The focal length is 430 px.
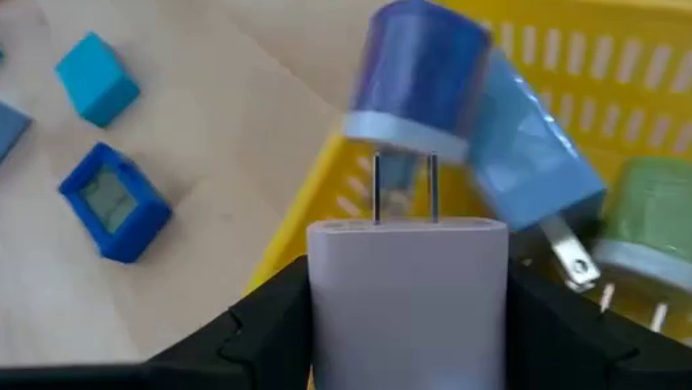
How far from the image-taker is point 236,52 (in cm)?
24.4

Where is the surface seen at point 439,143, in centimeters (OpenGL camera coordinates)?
(2.1, 1.1, -9.5)

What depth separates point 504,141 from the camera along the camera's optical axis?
112 millimetres

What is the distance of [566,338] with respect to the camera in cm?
6.8

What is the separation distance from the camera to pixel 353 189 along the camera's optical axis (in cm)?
13.0

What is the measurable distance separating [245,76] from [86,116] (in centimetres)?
10.1

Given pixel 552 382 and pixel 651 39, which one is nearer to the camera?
pixel 552 382

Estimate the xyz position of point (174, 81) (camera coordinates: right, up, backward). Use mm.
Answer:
(-100, 66, -256)

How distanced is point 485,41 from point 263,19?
0.180 m

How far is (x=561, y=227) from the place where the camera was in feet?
0.348

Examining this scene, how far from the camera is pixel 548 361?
0.073 metres

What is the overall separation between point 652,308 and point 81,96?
0.297m

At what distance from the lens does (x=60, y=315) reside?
220mm

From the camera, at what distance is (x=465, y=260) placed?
0.272 ft

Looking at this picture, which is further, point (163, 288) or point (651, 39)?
point (163, 288)

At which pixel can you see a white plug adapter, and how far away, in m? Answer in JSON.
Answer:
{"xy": [407, 313], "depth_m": 0.084}

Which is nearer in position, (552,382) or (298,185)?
(552,382)

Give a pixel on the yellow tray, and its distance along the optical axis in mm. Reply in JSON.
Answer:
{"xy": [687, 45], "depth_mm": 105}
